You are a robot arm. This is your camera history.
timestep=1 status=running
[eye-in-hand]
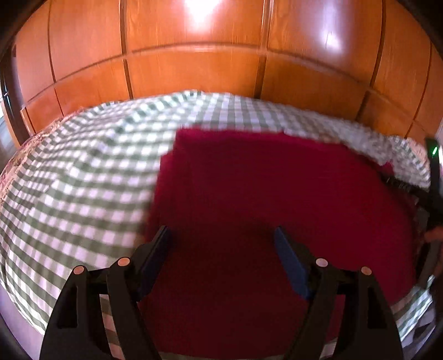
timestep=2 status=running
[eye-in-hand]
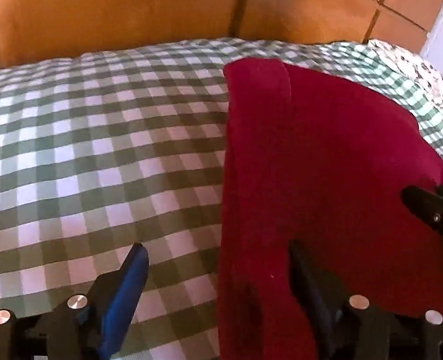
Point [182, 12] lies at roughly 37.0 centimetres from the camera.
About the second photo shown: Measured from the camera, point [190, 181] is 17.8 centimetres away.
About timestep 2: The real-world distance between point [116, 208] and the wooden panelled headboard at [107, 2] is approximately 31.7 centimetres.
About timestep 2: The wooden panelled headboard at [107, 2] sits 30.2 centimetres from the camera.
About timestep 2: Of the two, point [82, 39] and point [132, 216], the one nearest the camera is point [132, 216].
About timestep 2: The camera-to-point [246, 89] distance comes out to 18.5 centimetres.
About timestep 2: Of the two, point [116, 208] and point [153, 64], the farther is point [153, 64].
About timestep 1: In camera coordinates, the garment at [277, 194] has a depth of 17.0 centimetres.
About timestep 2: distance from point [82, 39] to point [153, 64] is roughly 15.6 centimetres
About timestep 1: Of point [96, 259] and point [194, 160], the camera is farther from point [194, 160].
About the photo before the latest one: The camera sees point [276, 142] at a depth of 22.4 centimetres.
